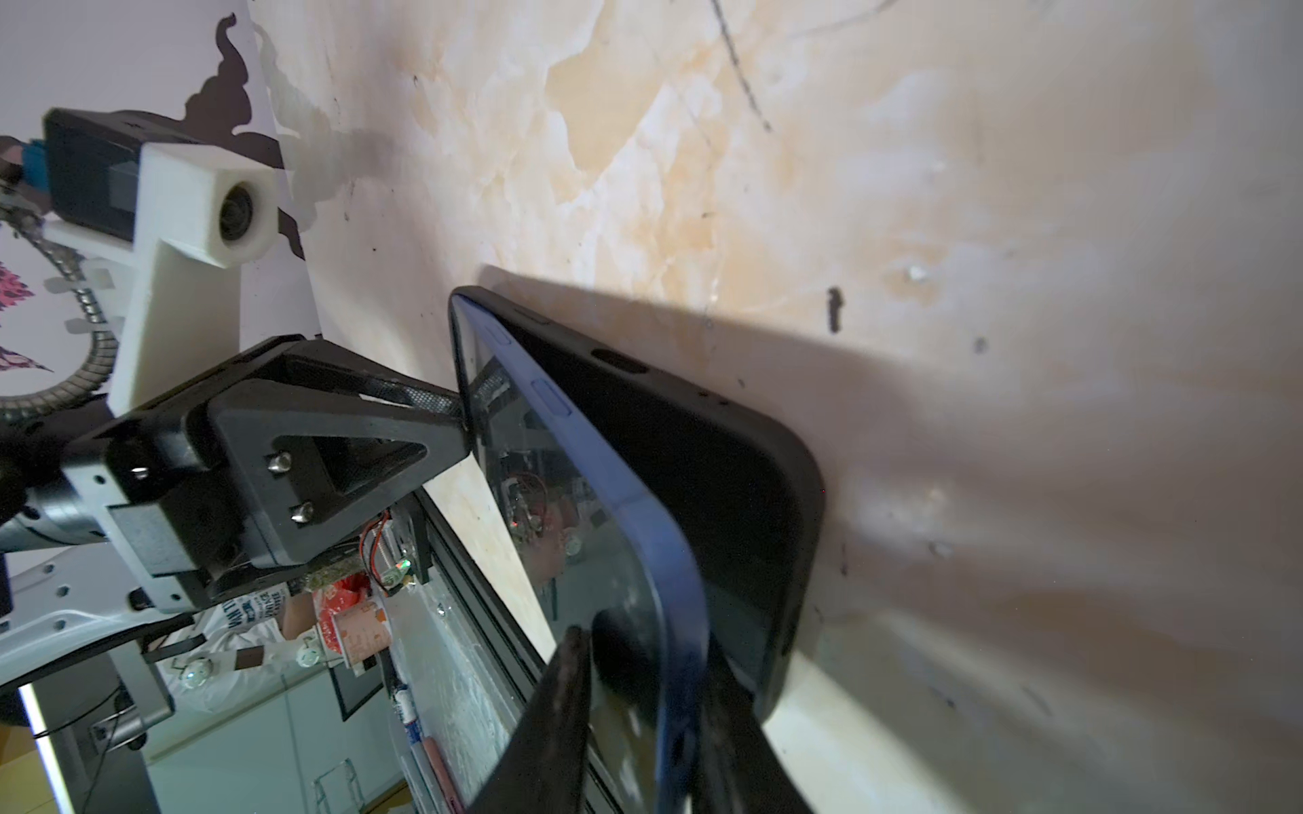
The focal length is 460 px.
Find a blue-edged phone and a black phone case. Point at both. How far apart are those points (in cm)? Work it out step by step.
Blue-edged phone: pixel (545, 442), depth ≈ 9.8 cm
Black phone case: pixel (716, 459), depth ≈ 8.8 cm
Offset in the image plane ≈ 3.5 cm
Depth offset = 9.8 - 8.8 = 1.0 cm
Straight-line distance = √(offset in the image plane² + depth offset²) = √(3.5² + 1.0²) = 3.6 cm
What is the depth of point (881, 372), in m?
0.071
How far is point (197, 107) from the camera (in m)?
0.485
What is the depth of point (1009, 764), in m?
0.070
